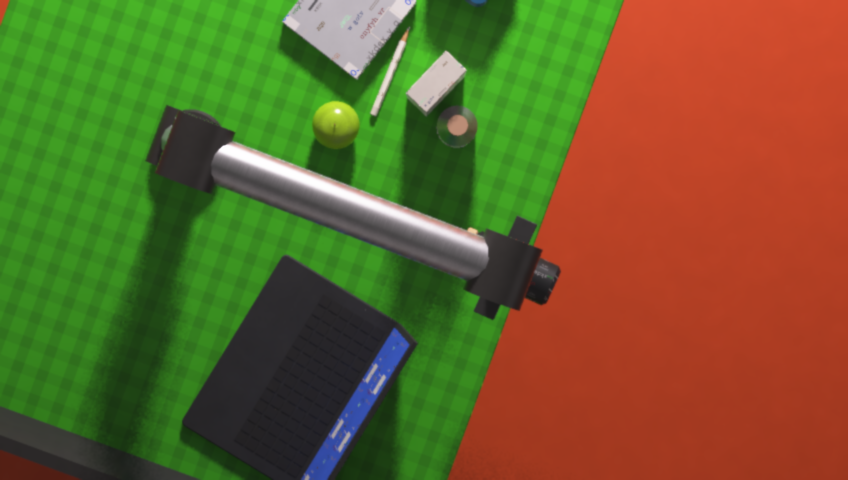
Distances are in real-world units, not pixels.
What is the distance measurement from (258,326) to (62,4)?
0.581m

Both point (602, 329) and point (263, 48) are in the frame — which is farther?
point (602, 329)

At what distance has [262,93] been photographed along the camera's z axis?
3.351 metres

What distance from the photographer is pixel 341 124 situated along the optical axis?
3.286 metres

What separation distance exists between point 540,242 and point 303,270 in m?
0.901

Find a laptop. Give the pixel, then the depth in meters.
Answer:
(300,377), 3.349 meters

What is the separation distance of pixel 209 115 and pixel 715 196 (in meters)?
1.213

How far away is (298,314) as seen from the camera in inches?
131.76

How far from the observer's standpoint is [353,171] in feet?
11.003

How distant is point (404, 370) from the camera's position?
11.025 feet

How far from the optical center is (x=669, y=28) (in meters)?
4.138

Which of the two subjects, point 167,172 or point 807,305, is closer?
point 167,172

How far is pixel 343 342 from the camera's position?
334.6cm

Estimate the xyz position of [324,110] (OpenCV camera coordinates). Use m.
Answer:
(-0.151, -0.196, 3.295)

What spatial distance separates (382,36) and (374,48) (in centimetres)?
2.2

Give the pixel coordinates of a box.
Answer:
(436, 83)

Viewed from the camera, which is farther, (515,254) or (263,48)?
(263,48)

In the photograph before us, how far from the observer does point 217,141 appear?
2.857m

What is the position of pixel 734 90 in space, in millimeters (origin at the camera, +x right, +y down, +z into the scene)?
(591, -285, 4141)
